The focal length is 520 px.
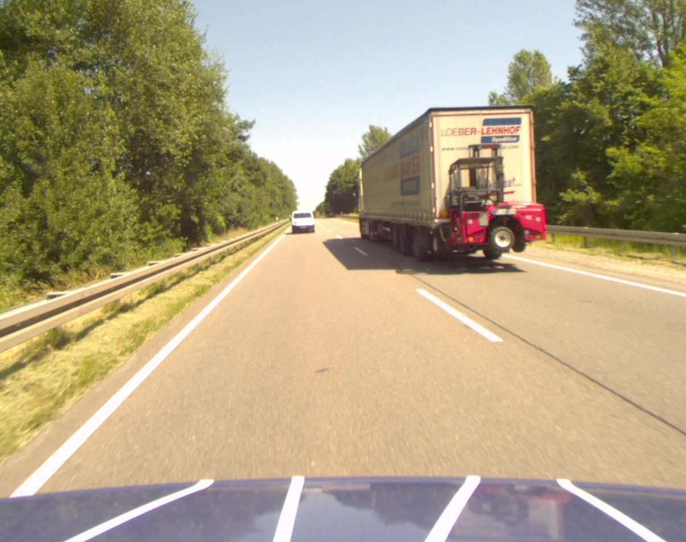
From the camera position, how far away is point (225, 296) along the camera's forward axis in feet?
34.8

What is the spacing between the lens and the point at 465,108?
11057mm

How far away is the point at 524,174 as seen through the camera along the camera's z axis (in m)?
11.3

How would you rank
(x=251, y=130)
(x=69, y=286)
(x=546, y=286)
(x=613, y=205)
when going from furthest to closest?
(x=251, y=130), (x=613, y=205), (x=69, y=286), (x=546, y=286)

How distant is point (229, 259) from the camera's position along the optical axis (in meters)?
17.9

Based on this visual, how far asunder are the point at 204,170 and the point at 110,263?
13.9m

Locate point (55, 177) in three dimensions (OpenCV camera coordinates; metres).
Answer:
(-6.86, -2.19, 11.59)

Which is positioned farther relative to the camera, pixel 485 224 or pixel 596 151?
pixel 596 151

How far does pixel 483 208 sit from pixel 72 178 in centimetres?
1021

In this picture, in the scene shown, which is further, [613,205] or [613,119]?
[613,119]

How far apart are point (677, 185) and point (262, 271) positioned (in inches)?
653

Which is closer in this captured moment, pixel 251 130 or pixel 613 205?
pixel 613 205

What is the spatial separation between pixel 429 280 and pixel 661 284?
4583mm

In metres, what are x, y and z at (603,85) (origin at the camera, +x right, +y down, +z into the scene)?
(13.48, -9.76, 27.52)

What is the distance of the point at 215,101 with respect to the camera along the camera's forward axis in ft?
73.1

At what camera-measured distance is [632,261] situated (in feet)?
50.6

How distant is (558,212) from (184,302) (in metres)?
7.51

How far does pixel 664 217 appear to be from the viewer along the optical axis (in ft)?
68.0

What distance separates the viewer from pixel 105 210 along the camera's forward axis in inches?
540

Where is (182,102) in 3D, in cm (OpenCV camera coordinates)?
(-598, -620, 1816)

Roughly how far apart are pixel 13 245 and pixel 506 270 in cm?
1208

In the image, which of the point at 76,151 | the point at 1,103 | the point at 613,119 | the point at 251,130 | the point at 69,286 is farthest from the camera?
the point at 251,130

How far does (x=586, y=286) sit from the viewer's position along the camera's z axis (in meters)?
10.8
